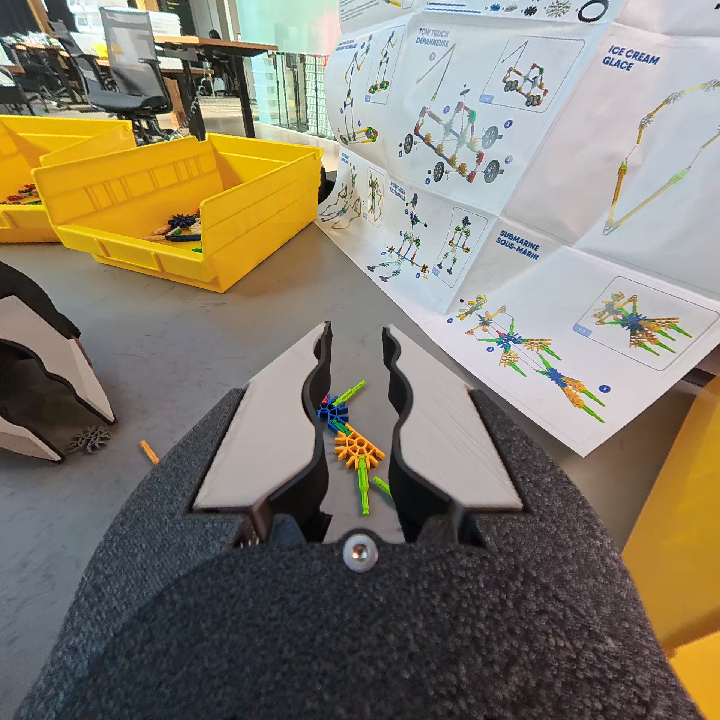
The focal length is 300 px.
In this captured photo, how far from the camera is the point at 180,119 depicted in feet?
12.086

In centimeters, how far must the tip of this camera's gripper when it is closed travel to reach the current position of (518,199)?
23.0

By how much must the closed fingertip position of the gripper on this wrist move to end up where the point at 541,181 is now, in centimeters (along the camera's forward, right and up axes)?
(11.1, 15.8, 14.1)

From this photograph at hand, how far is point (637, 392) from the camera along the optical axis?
8.30 inches

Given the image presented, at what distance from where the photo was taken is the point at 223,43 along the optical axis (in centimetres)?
224.7

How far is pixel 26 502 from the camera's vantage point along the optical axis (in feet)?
0.601

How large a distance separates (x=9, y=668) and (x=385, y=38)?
0.577 m

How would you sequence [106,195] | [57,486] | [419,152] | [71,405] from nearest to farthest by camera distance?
[57,486]
[71,405]
[419,152]
[106,195]

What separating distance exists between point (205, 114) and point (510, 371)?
605.9 cm

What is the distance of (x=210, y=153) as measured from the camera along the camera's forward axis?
1.665 ft

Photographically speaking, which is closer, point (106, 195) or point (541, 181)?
point (541, 181)

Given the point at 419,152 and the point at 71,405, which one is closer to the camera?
the point at 71,405

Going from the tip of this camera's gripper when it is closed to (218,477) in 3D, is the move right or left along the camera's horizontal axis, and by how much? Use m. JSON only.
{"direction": "left", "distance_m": 0.032}

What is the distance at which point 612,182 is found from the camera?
240 millimetres

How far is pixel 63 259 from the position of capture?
0.390m

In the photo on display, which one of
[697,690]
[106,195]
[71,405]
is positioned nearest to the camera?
[697,690]

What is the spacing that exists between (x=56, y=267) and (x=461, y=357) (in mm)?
493

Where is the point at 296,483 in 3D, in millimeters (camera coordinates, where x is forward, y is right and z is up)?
(67, -14, -27)

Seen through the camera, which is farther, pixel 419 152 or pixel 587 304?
pixel 419 152

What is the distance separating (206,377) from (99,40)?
5.003 metres

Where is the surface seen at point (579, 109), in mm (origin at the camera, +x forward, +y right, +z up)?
(244, 177, 202)

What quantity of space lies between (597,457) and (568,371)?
67 millimetres

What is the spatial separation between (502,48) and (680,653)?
41.1cm

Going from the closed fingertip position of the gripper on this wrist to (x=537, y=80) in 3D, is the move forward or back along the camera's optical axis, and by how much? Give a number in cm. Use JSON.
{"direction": "forward", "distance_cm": 10.5}

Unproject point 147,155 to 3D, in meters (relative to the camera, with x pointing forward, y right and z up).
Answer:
(0.414, -0.291, 0.280)

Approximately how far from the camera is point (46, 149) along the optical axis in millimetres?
541

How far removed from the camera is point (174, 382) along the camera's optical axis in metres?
0.255
